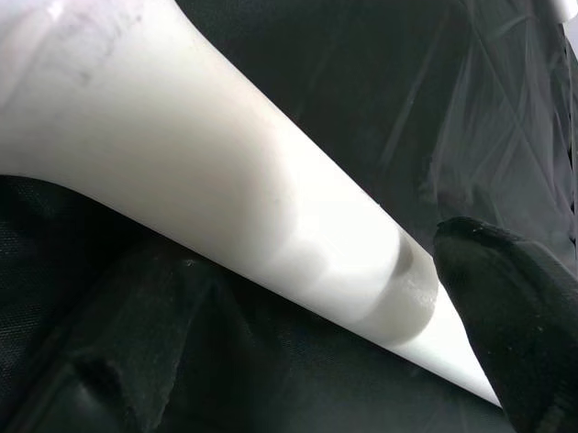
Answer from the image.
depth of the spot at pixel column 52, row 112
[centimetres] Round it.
Maybe 6 cm.

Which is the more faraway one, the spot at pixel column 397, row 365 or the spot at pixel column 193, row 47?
It's the spot at pixel column 397, row 365.

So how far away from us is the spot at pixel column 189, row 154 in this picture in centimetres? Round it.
Around 6 cm.

